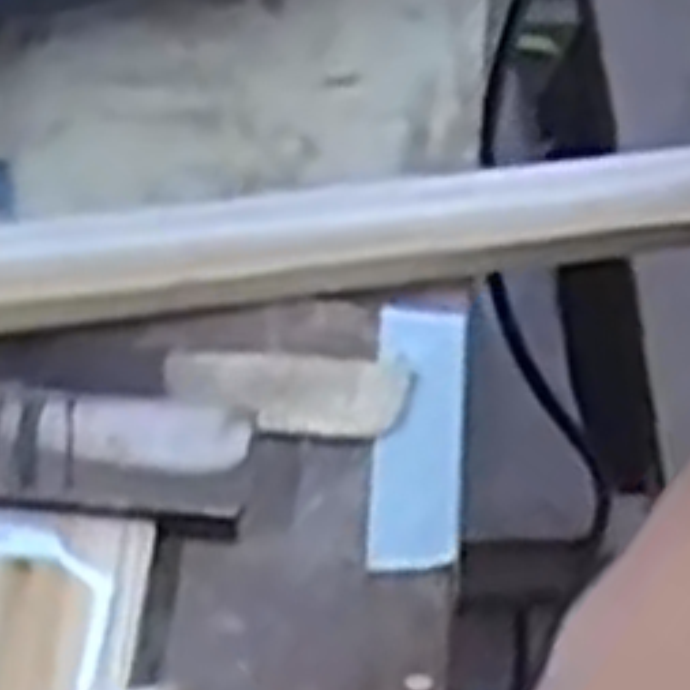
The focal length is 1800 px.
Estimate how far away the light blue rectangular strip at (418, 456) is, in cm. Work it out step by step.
Edge pixels: (423, 306), (411, 573)
True size: about 6.0 cm
Size in the image = sqrt((423 - 411)^2 + (573 - 306)^2) = 267 px
Distance = focal length * true size / size in the image = 1800 * 6.0 / 267 = 40.4 cm
